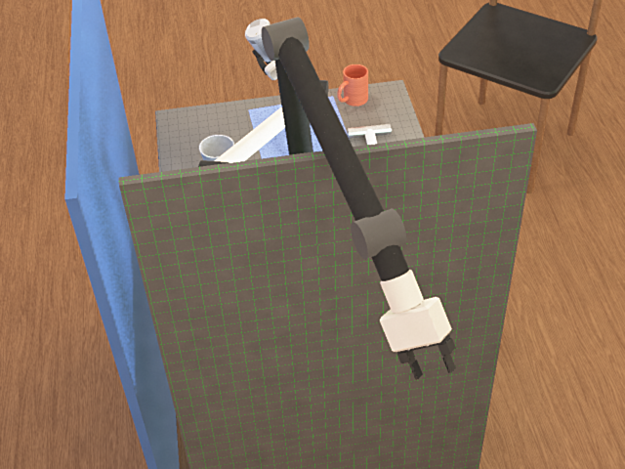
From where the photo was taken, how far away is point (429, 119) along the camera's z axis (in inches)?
148.70

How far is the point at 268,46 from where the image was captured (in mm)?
1658

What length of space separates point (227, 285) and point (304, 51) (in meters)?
0.456

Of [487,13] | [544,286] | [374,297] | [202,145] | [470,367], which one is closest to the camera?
[374,297]

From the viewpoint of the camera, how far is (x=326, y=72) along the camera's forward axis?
401.8 cm

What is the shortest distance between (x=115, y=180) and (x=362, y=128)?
0.670 meters

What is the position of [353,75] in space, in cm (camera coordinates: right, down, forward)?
(10.9, -42.8, 256.3)

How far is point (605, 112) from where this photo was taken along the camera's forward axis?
148.30 inches

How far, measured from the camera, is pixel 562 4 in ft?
14.152

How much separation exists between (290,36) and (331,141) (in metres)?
0.230

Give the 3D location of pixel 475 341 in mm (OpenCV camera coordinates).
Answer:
(345, 227, 2014)

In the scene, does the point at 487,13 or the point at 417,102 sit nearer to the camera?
the point at 487,13

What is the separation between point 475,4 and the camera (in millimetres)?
4339

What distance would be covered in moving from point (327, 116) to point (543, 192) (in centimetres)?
208.0

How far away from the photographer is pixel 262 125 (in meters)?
2.065

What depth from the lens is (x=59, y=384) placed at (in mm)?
2947

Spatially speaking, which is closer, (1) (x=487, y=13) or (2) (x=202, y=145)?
(2) (x=202, y=145)
